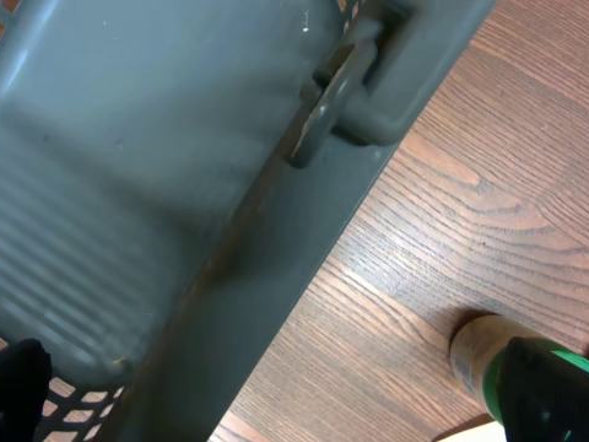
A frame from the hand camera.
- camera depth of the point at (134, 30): 30.0 centimetres
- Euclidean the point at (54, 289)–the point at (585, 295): 43.2 centimetres
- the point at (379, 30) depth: 8.4 centimetres
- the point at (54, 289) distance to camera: 31.1 centimetres
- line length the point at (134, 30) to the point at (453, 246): 30.8 centimetres
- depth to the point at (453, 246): 33.7 centimetres
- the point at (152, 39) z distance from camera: 30.1 centimetres
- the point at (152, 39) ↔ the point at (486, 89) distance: 26.8 centimetres
